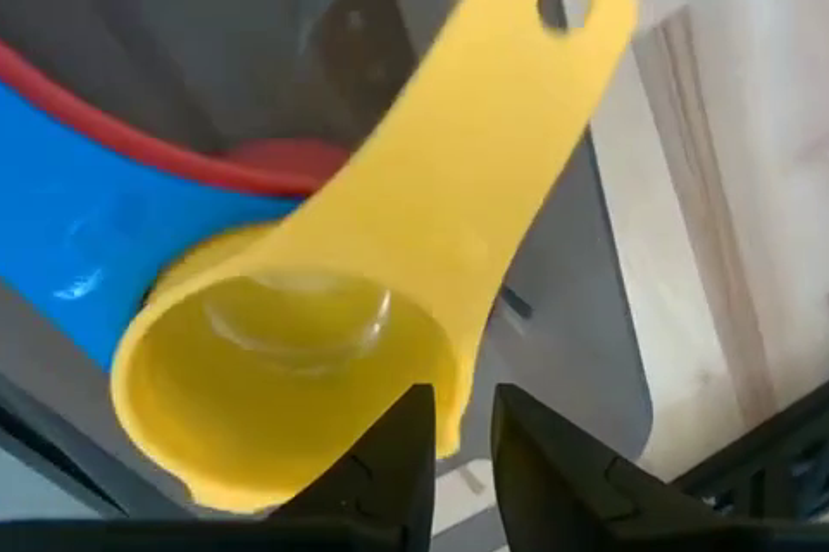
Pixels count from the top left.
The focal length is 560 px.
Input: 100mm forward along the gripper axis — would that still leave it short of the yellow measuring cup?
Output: no
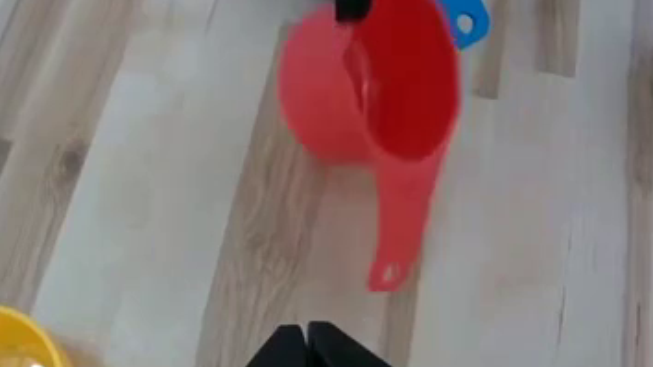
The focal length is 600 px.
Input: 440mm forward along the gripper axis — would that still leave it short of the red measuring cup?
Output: no
